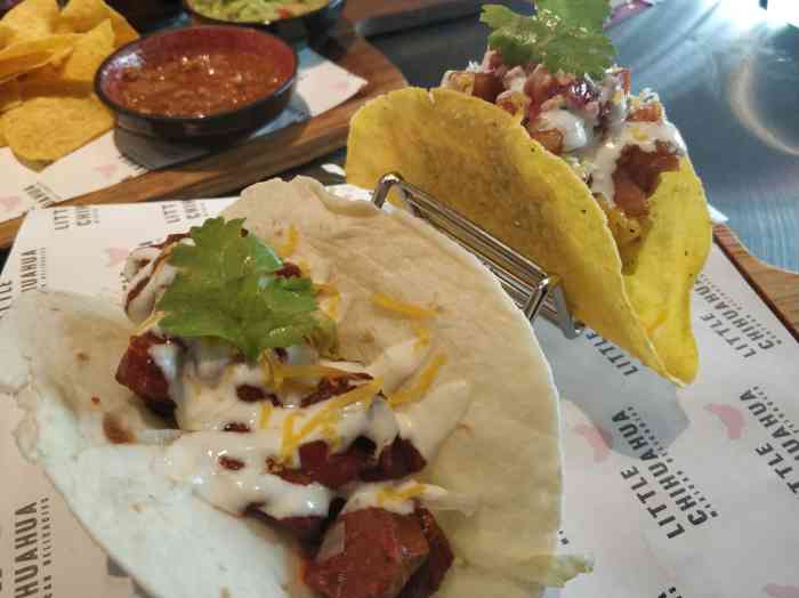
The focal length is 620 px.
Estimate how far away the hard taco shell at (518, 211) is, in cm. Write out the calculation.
Edge pixels: (348, 128), (696, 346)
True size: about 13.8 cm
Size in the image = sqrt((696 - 348)^2 + (346 - 128)^2) = 411 px
Depth = focal length * true size / size in the image = 620 * 13.8 / 411 = 20.8 cm
